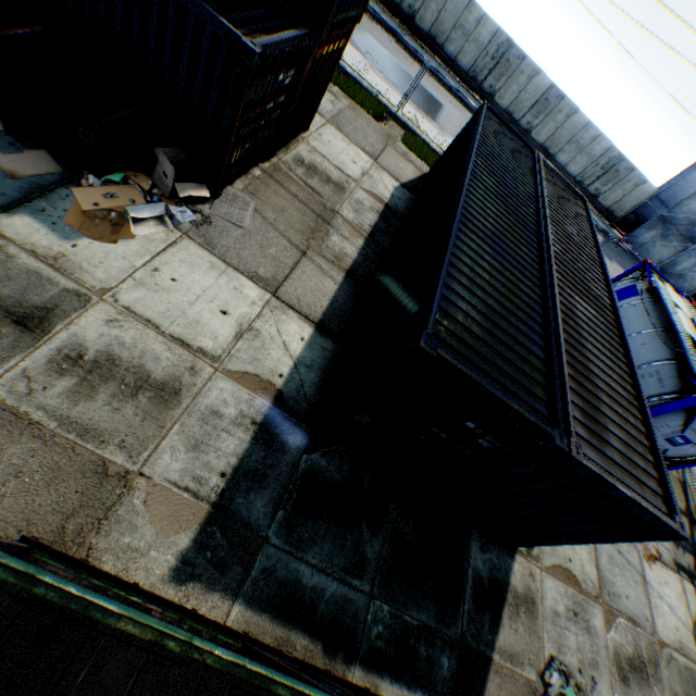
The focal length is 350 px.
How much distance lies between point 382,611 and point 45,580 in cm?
541

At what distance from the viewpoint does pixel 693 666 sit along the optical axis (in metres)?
8.55

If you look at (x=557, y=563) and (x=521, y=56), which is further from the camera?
(x=521, y=56)

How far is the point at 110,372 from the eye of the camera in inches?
200

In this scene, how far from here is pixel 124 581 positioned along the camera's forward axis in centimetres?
389

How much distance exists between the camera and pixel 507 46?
74.0 feet

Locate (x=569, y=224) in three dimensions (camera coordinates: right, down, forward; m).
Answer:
(6.76, -3.77, 10.62)

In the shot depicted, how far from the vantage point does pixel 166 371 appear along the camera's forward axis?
216 inches

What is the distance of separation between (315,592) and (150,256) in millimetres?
6189

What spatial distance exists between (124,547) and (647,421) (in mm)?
8774

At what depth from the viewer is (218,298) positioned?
6.56 metres

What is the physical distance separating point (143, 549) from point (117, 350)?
9.18 ft

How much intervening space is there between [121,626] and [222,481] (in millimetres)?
3873

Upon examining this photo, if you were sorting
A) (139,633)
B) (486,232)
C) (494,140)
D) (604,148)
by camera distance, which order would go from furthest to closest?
1. (604,148)
2. (494,140)
3. (486,232)
4. (139,633)

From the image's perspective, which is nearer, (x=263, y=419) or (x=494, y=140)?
(x=263, y=419)

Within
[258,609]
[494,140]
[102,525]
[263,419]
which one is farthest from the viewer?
[494,140]

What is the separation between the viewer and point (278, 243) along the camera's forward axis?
8.06 metres

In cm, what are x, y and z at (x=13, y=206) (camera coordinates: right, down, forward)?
(-526, -223, 547)

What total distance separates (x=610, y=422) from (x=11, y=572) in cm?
749

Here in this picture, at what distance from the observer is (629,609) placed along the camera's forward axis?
8.33 metres

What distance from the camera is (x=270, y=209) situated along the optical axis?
27.7 ft

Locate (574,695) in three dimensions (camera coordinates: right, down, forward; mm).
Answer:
(4235, 6490, 6500)

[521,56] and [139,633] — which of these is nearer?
[139,633]
